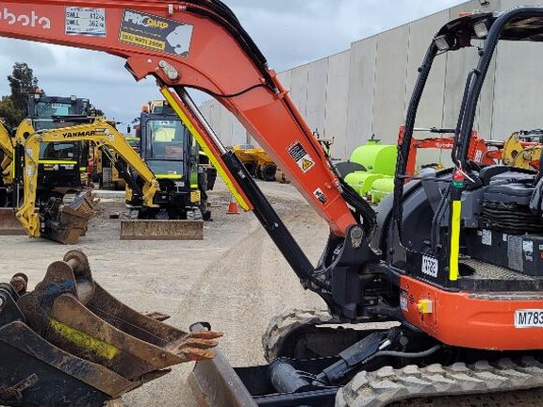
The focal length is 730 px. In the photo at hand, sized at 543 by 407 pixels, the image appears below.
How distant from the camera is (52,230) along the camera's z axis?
566 inches

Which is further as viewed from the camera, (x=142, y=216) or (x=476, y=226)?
(x=142, y=216)

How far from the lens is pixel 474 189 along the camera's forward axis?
4.92 m

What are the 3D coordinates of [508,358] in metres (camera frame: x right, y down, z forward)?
(1.50, 0.98, 4.60)

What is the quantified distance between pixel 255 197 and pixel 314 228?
13.2 meters

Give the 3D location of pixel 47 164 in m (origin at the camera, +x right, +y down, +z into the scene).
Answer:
(-4.75, -0.83, 15.73)

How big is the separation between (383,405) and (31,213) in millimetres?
11634

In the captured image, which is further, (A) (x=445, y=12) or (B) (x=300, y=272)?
(A) (x=445, y=12)

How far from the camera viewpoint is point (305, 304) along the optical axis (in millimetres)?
9101

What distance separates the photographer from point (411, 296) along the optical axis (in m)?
4.70

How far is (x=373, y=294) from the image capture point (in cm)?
523

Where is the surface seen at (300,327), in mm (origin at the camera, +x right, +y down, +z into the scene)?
(229, 981, 5819)

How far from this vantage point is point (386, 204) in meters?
5.46

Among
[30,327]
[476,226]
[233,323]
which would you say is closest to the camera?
[30,327]

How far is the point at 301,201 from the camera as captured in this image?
27042mm

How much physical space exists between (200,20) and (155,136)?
1345cm

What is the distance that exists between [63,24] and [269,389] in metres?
2.84

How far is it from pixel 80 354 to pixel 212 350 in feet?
2.51

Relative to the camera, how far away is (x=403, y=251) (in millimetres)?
5014

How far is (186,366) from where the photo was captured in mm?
6380

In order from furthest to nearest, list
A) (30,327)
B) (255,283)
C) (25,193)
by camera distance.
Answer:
1. (25,193)
2. (255,283)
3. (30,327)

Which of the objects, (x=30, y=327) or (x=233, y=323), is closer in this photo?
(x=30, y=327)

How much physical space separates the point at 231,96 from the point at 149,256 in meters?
8.25
